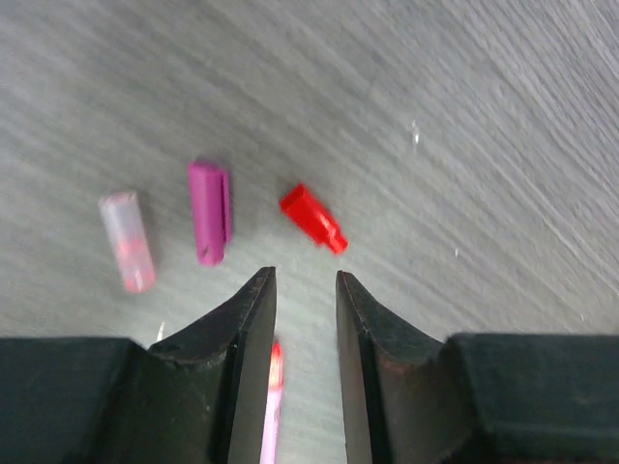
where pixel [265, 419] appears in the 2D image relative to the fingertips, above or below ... Below.
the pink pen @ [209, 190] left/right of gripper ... Left.
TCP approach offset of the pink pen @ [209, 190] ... 2.0 cm.
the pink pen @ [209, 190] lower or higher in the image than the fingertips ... Higher.
